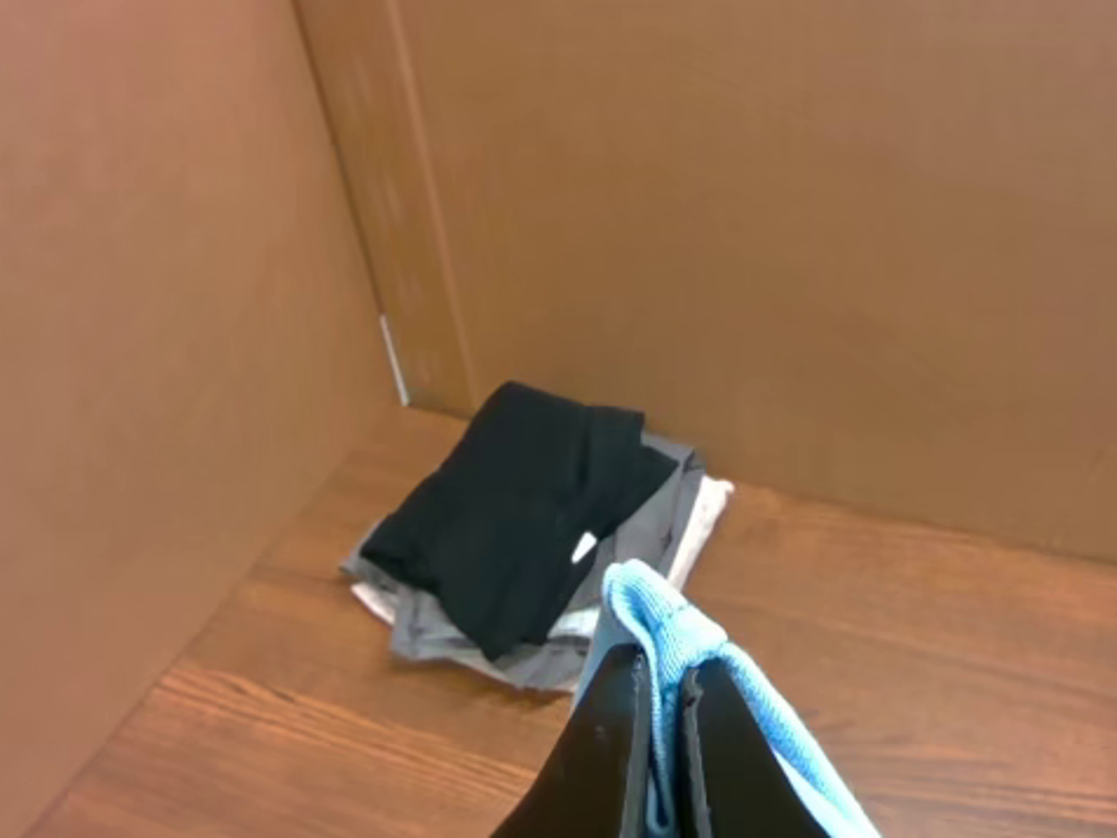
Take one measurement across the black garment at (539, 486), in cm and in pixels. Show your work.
Actual span ≈ 23.3 cm
Edge pixels: (444, 604), (604, 407)
Apparent span = √((604 − 444)² + (604 − 407)²) = 254 px
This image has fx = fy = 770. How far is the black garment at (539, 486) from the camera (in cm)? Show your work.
Depth = focal length × actual span ÷ apparent span = 770 × 23.3 ÷ 254 = 70.6 cm
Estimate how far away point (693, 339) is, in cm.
76.4
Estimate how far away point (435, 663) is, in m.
0.70
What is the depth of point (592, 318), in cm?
78.0
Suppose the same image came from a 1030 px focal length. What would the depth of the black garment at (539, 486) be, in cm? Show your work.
Depth = focal length × actual span ÷ apparent span = 1030 × 23.3 ÷ 254 = 94.5 cm
